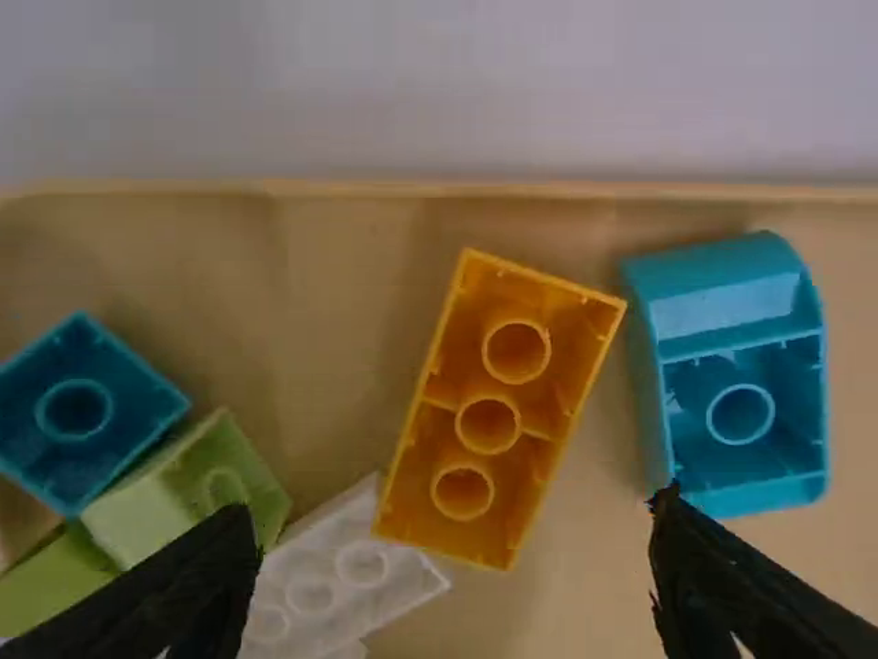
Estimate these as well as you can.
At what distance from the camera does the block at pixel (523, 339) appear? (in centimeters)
11 centimeters
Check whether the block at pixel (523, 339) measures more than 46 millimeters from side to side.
No
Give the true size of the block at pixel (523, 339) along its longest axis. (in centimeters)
6 centimeters
